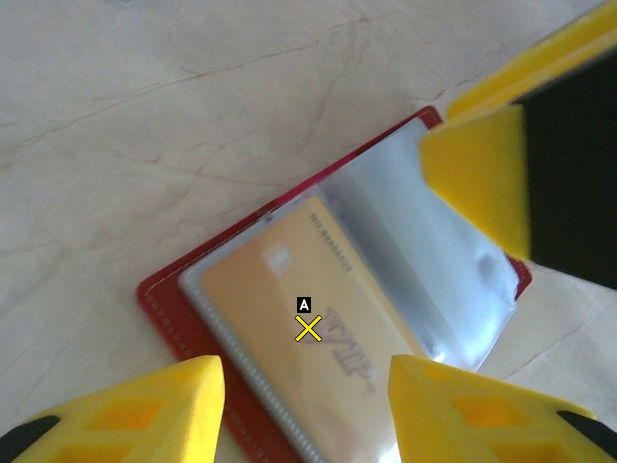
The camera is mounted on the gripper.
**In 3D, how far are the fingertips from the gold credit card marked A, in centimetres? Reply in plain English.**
Around 3.5 cm, I'd say.

